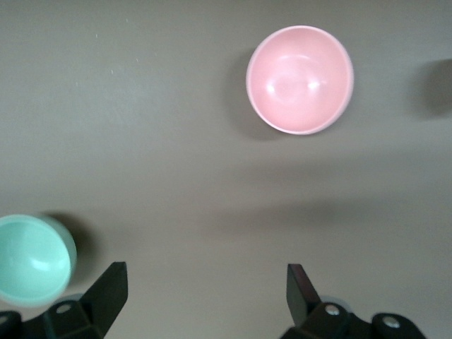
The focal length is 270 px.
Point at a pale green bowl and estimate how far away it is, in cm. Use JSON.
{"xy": [38, 252], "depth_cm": 43.2}
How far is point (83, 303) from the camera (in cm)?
11.3
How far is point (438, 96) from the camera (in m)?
0.404
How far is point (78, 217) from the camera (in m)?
0.440
